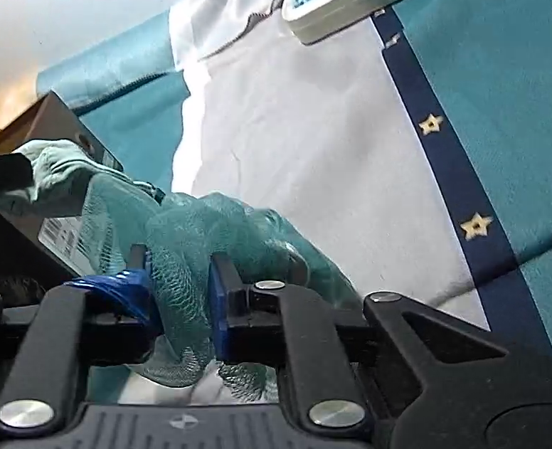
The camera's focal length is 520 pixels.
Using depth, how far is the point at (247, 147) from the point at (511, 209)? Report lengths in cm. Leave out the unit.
22.2
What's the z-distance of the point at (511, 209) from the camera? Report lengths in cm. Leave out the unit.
22.6
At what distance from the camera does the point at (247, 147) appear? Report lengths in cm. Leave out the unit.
39.7
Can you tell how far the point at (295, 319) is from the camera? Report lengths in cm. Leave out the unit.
8.9
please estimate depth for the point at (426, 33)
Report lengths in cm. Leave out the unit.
33.2
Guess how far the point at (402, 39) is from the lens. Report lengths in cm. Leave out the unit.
34.4
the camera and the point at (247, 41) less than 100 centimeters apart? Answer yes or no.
yes
